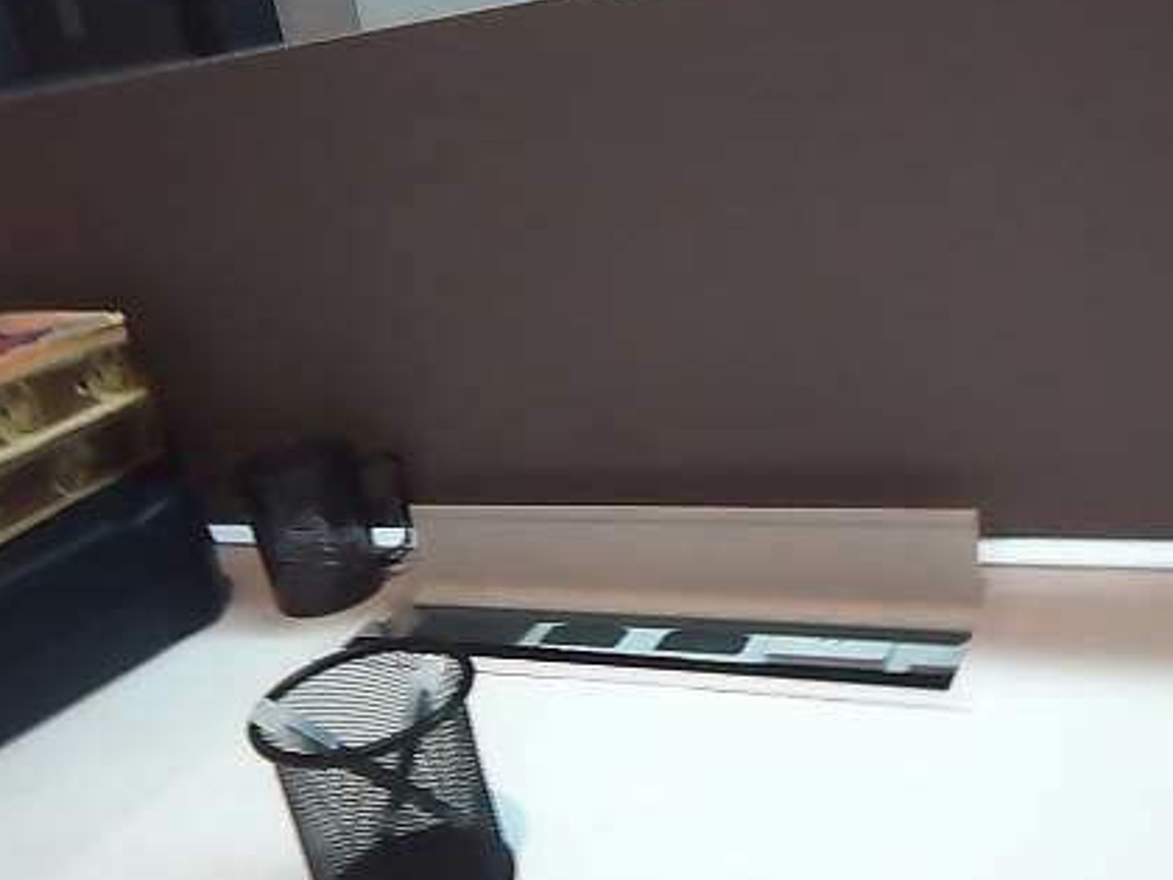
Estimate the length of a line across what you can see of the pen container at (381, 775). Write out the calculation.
Actual span ≈ 7.6 cm
Edges: (293, 822), (484, 781)
Span in the image = sqrt((484 - 293)^2 + (822 - 781)^2) = 195 px
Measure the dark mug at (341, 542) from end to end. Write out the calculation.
Actual span ≈ 11.1 cm
Edges: (309, 440), (359, 600)
Span in the image = sqrt((359 - 309)^2 + (600 - 440)^2) = 168 px
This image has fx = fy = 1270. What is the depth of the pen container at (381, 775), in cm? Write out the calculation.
Distance = focal length * actual span / span in the image = 1270 * 7.6 / 195 = 49.5 cm
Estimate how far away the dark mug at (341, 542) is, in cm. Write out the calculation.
Distance = focal length * actual span / span in the image = 1270 * 11.1 / 168 = 83.9 cm
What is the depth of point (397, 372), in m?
0.833
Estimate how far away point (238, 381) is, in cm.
89.2
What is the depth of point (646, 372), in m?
0.757
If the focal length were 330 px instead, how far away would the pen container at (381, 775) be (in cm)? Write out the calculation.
Distance = focal length * actual span / span in the image = 330 * 7.6 / 195 = 12.9 cm
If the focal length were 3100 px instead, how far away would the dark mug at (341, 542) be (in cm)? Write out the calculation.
Distance = focal length * actual span / span in the image = 3100 * 11.1 / 168 = 204.8 cm
